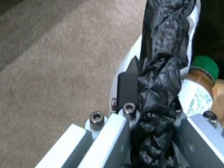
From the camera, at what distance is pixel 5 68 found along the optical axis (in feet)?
1.516

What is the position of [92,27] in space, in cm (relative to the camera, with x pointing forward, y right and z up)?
(58.5, -6.9, 15.3)

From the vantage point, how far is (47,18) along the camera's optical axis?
55.3 cm

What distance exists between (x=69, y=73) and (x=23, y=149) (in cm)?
18.7

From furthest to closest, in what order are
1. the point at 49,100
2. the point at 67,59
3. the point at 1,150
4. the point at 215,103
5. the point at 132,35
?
the point at 132,35 → the point at 67,59 → the point at 49,100 → the point at 1,150 → the point at 215,103

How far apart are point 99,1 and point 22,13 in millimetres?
271

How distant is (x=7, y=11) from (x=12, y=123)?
0.907ft

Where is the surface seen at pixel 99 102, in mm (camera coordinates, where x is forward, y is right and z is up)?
(492, -36, -40)

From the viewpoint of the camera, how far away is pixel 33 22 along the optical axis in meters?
0.534

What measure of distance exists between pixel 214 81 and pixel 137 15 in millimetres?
487

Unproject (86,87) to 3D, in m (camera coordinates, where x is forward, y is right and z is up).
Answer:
(0.498, -0.075, -0.006)

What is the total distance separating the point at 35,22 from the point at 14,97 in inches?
7.77

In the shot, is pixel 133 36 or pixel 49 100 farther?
pixel 133 36

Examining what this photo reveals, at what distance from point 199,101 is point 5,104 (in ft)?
1.452

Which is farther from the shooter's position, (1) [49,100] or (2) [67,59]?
(2) [67,59]

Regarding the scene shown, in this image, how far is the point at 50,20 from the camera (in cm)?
55.2

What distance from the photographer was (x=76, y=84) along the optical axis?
49.4 centimetres

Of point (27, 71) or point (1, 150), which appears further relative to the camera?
point (27, 71)

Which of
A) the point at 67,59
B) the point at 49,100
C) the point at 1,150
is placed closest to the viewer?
the point at 1,150

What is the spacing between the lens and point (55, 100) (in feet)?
1.523

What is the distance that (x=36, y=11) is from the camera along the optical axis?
552 mm

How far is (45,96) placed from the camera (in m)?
0.461

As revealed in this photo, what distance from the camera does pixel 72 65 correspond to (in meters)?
0.513
